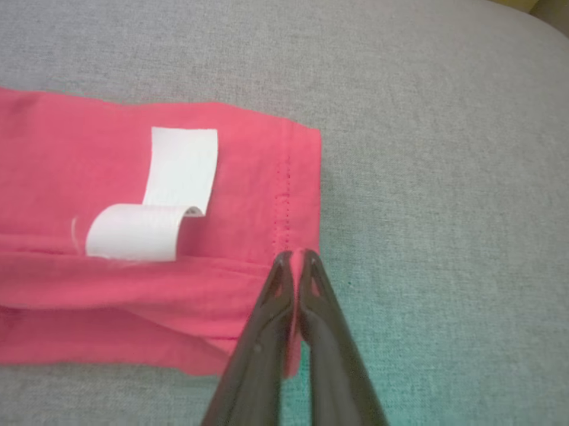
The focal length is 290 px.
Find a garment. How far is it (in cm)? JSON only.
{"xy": [109, 314], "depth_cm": 11.0}
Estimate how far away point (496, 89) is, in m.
0.216
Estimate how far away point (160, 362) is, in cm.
11.2
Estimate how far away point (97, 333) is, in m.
0.110
